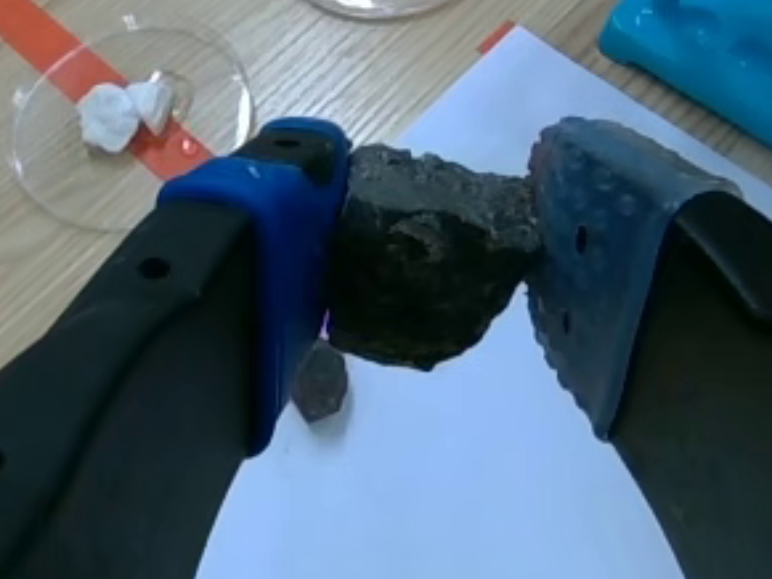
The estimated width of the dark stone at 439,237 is 0.022 metres.
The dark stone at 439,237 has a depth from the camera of 0.119 metres.
